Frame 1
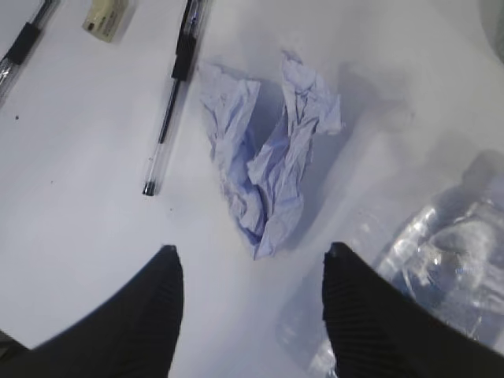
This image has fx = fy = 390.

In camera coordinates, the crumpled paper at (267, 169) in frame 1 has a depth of 22 cm.
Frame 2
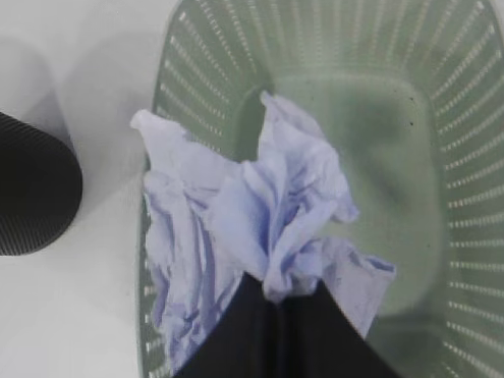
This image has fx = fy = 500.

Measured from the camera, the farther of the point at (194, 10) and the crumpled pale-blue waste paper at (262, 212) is the point at (194, 10).
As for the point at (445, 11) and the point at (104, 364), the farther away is the point at (104, 364).
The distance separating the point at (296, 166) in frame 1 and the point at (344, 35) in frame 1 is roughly 10 cm.
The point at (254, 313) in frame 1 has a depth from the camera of 27 cm.
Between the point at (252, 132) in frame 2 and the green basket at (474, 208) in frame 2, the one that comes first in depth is the green basket at (474, 208) in frame 2.
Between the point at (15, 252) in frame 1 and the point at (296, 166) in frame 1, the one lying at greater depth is the point at (15, 252) in frame 1.
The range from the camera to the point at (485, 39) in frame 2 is 21 cm.
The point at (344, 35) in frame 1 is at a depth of 26 cm.
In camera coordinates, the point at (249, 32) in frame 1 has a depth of 27 cm.
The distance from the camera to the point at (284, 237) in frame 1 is 23 cm.
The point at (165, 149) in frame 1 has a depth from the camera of 28 cm.
